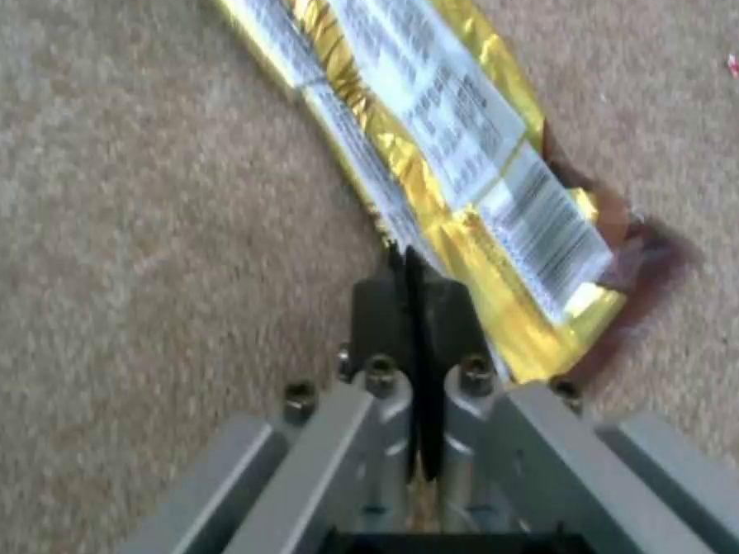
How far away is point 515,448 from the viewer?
0.079 m

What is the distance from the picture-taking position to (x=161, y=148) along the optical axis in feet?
0.475

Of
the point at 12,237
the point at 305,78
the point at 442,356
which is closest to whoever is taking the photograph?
the point at 442,356

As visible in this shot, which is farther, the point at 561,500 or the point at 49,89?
the point at 49,89

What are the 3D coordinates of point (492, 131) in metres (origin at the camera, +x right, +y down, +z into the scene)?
(0.047, -0.042, 0.155)

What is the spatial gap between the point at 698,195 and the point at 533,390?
179mm

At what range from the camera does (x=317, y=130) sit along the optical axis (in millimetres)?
161

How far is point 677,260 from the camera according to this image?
17.8 cm

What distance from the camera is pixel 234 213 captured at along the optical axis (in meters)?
0.143

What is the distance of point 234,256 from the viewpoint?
138 mm

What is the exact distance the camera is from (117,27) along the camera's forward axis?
0.157 m

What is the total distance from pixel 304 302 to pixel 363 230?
0.101 feet

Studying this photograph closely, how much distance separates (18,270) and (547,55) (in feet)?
0.769

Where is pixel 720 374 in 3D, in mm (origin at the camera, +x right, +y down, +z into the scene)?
(141, 29, 163)

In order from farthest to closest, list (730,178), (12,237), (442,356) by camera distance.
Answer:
(730,178) → (12,237) → (442,356)

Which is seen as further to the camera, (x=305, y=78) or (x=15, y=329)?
(x=305, y=78)

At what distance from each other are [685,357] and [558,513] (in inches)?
5.27

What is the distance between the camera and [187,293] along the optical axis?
0.429 feet

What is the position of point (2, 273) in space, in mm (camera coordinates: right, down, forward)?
(-111, -1, 121)

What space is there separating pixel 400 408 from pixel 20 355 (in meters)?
0.111

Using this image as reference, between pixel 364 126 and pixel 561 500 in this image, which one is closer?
pixel 561 500

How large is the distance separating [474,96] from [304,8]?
73 millimetres

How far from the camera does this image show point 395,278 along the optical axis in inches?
4.79
